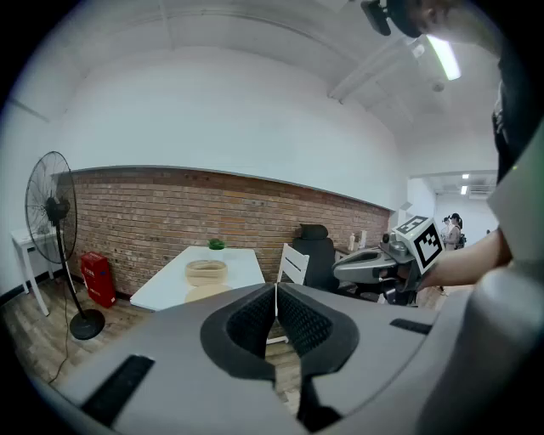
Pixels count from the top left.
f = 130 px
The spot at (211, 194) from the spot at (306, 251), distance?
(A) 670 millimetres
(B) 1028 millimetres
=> (B)
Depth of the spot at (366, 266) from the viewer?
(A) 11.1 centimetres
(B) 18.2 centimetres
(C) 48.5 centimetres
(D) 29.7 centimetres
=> (B)
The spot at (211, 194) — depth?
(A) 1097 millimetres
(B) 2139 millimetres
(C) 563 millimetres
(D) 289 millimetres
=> (A)
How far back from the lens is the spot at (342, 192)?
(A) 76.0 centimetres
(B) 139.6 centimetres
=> (B)
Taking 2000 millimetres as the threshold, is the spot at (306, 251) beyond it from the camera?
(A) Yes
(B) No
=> (B)
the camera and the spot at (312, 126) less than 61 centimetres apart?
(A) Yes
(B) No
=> (B)
